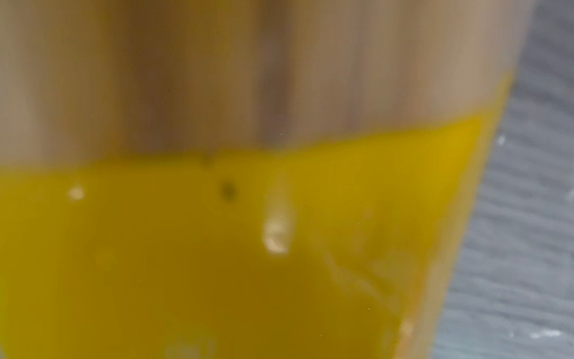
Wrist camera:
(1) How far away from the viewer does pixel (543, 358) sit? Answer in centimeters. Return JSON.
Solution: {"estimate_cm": 10.5}
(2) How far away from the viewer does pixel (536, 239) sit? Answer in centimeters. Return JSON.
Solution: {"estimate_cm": 8.6}
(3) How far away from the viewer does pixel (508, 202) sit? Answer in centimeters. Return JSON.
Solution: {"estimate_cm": 8.0}
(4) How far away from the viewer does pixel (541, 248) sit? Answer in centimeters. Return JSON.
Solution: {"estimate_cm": 8.7}
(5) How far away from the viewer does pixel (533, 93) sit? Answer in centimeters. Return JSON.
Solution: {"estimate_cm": 7.1}
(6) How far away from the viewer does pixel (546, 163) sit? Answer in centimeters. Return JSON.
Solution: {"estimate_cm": 7.8}
